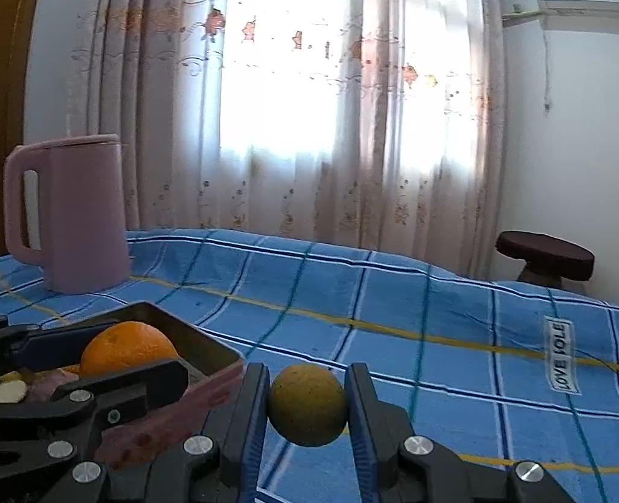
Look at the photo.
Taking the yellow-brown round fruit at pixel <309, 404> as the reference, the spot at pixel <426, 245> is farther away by 187 centimetres.
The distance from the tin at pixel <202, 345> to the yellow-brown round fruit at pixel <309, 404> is 20 centimetres.
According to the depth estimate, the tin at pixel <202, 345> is 28 centimetres from the camera.
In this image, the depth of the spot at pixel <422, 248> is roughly 194 centimetres.
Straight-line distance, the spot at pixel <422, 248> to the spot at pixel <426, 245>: 4 centimetres.
